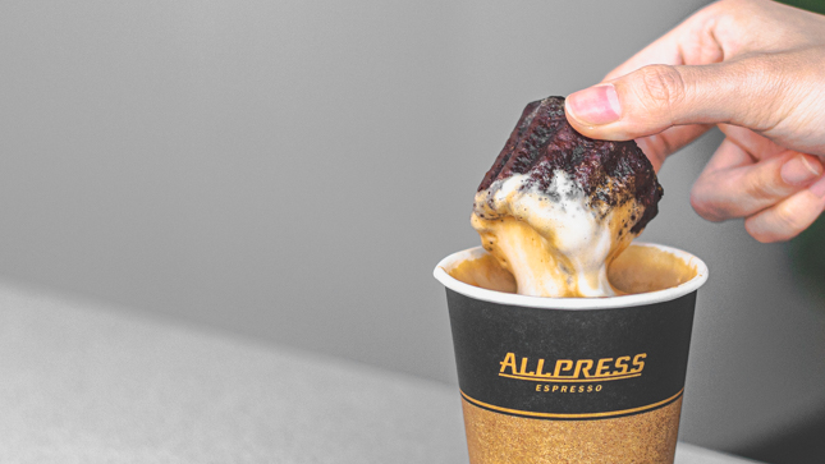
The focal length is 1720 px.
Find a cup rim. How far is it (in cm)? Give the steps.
Position in the image: (571, 303)
Endpoints: (432, 275), (706, 280)
Size in pixels = sqrt((706 - 432)^2 + (280 - 275)^2) = 274 px
Real size ≈ 7.8 cm
Depth = focal length * real size / size in pixels = 1720 * 7.8 / 274 = 49.0 cm
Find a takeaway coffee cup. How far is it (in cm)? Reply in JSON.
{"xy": [573, 419], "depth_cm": 49.7}
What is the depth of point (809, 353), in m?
0.661
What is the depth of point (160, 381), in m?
0.717
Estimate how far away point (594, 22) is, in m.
0.681
